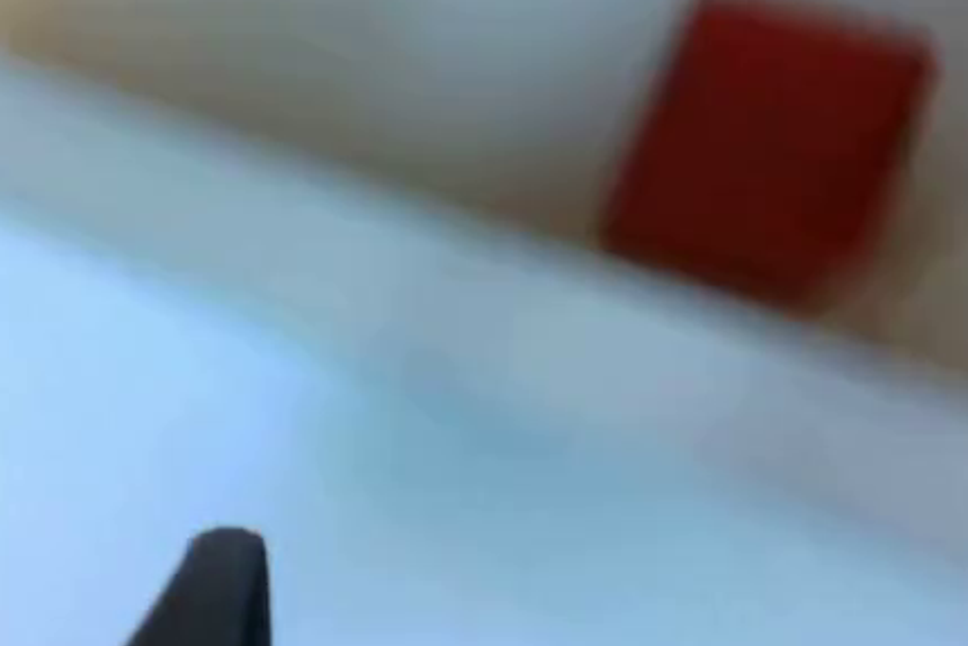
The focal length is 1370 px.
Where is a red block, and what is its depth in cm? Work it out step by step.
Pixel: (766, 145)
Opposite edges: (650, 106), (893, 191)
Size in pixels = sqrt((893 - 650)**2 + (191 - 106)**2) = 257 px
Physical size ~ 5.1 cm
Depth = focal length * physical size / size in pixels = 1370 * 5.1 / 257 = 27.2 cm
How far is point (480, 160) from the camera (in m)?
0.318
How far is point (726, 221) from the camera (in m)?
0.278
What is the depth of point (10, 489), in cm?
30.3
